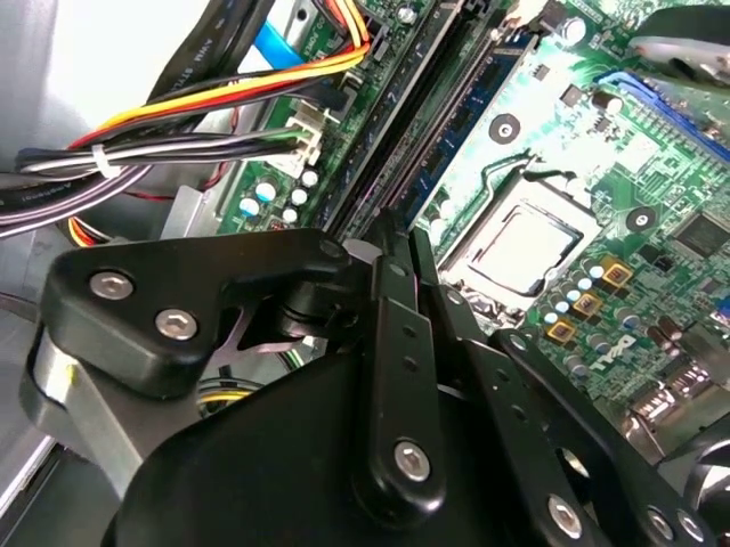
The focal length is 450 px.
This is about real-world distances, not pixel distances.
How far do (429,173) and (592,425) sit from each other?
0.355 ft

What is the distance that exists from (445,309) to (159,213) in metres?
0.144

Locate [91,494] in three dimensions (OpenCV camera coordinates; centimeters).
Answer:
(-12.9, 10.7, 21.2)

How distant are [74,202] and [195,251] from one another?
63mm

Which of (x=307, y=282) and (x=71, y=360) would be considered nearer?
(x=71, y=360)

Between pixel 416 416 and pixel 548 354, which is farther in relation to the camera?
pixel 548 354

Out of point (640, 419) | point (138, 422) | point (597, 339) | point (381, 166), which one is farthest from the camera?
point (640, 419)

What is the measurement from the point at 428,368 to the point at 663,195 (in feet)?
0.512

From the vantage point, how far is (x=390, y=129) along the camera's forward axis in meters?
0.169

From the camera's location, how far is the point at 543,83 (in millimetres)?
163

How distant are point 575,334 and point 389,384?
17.7cm

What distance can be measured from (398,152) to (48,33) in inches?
5.61

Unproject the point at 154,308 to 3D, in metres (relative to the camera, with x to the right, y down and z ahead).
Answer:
(-0.035, 0.006, 0.075)

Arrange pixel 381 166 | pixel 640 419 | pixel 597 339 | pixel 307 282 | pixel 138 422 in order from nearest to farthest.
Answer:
pixel 138 422 < pixel 307 282 < pixel 381 166 < pixel 597 339 < pixel 640 419

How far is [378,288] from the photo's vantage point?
0.114 metres

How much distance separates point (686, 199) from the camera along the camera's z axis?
0.187 metres

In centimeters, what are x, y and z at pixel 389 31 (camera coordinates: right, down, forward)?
(0.9, -7.9, 14.9)

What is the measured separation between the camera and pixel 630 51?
0.157 metres

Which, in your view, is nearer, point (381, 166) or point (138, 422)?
point (138, 422)

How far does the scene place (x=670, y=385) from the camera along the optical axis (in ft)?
0.773

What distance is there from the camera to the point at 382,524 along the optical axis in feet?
0.204

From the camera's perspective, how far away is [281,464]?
0.211 ft

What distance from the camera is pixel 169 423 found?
0.070 meters
